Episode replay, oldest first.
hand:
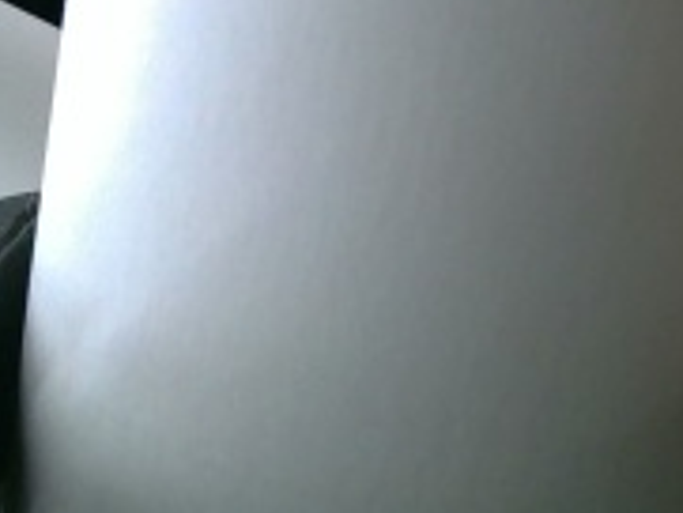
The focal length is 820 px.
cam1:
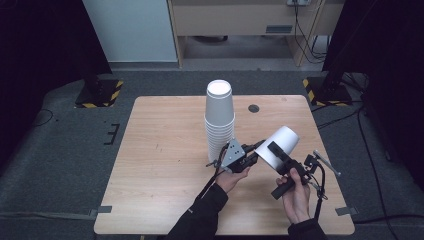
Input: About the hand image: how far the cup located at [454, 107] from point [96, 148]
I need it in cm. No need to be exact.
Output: 3 centimetres
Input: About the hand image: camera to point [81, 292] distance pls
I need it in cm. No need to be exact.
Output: 6 centimetres
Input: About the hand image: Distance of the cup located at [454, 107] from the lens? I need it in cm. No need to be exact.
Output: 5 centimetres
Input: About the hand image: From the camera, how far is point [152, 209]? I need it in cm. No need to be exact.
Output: 6 centimetres
